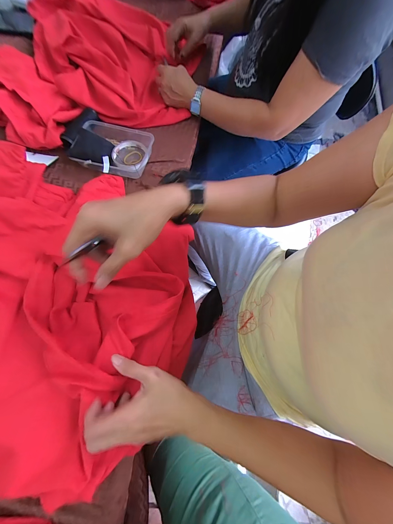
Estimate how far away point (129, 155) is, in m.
0.49
